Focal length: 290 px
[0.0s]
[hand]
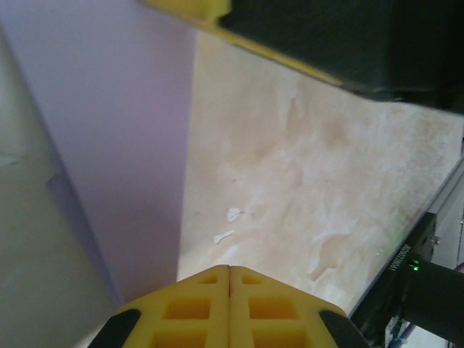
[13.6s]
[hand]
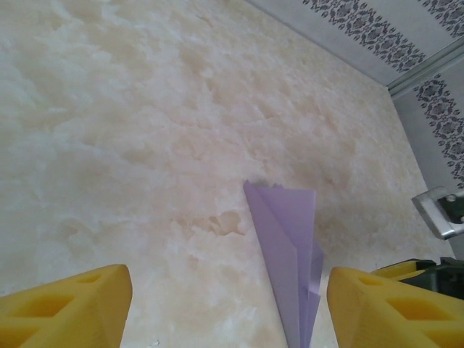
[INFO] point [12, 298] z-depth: 7 cm
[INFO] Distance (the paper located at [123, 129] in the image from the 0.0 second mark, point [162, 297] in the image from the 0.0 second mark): 5 cm
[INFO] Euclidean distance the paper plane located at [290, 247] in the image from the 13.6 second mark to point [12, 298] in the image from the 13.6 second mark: 24 cm
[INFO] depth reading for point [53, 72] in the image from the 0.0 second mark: 7 cm
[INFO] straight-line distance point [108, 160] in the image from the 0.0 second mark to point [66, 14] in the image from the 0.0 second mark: 4 cm
